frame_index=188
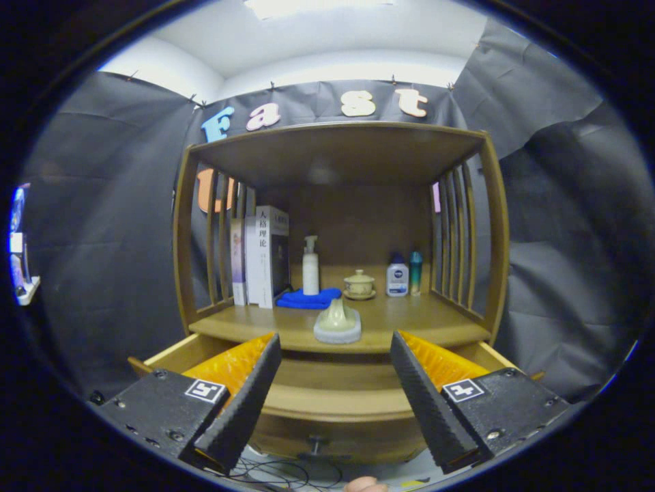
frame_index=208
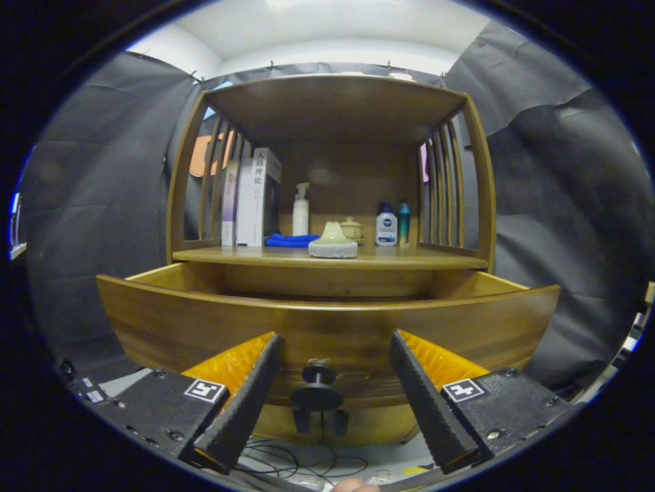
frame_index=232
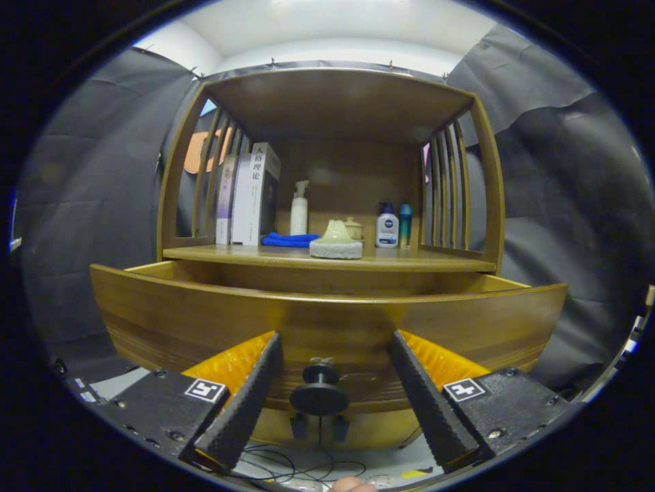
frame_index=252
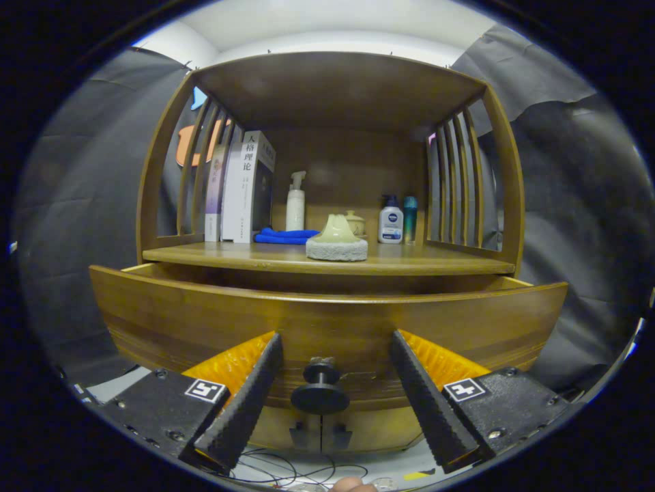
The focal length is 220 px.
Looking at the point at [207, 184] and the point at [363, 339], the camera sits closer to the point at [363, 339].
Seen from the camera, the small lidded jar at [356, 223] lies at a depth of 48 cm.
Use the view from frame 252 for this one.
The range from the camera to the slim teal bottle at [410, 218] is 52 cm.
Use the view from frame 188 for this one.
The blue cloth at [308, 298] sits 50 cm from the camera.
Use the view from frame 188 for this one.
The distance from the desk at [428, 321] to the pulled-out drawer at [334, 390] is 22 cm.
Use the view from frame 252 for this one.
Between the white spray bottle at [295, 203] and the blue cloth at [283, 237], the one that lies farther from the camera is the white spray bottle.
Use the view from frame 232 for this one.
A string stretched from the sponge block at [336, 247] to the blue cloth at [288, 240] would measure 22 cm.
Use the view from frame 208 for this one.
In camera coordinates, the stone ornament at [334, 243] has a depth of 31 cm.
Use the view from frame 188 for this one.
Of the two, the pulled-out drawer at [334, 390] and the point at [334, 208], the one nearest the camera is the pulled-out drawer at [334, 390].
